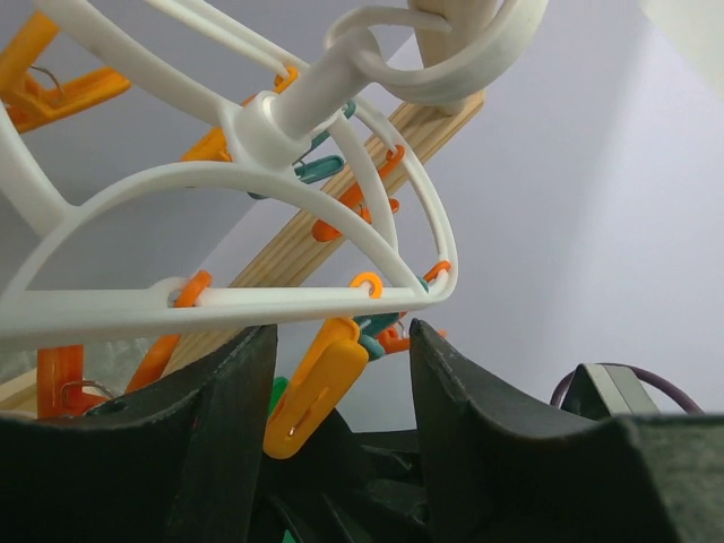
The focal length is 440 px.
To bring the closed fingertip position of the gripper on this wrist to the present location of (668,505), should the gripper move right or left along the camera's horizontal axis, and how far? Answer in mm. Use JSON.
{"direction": "right", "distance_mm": 27}

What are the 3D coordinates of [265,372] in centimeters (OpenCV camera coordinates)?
(-2.8, 2.9, 12.8)

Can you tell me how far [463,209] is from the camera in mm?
727

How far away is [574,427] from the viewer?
0.216ft

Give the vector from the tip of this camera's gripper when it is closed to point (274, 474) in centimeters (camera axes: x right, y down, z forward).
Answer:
(-3.0, 6.7, 3.6)

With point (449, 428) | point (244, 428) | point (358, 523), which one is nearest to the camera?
point (449, 428)

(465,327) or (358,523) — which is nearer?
(358,523)

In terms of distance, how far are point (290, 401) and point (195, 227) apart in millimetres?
633

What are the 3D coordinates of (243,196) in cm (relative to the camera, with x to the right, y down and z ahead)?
(-20.5, -13.7, 77.7)

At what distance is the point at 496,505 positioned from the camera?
0.060 metres

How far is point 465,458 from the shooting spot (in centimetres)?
6.8

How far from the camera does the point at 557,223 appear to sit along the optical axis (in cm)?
69.2

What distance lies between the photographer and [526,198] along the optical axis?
699 millimetres

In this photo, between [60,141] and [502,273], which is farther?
[502,273]

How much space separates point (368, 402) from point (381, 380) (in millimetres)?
52

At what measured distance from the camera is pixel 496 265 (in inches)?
28.63

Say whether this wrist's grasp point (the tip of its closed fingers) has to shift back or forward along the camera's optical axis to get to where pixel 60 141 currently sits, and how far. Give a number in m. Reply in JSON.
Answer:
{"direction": "forward", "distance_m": 0.230}

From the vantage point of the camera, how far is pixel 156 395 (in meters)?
0.082

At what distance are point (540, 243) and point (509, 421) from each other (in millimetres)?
693

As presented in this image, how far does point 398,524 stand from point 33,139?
397 millimetres

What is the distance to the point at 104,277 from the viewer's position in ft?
2.075

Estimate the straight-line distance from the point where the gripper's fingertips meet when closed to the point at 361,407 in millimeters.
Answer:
721

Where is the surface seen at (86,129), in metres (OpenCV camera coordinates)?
(-0.245, -0.130, 0.393)

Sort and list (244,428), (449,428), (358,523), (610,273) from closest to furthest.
(449,428)
(244,428)
(358,523)
(610,273)

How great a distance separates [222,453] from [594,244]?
713mm

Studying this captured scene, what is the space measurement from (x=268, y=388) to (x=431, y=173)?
648 mm
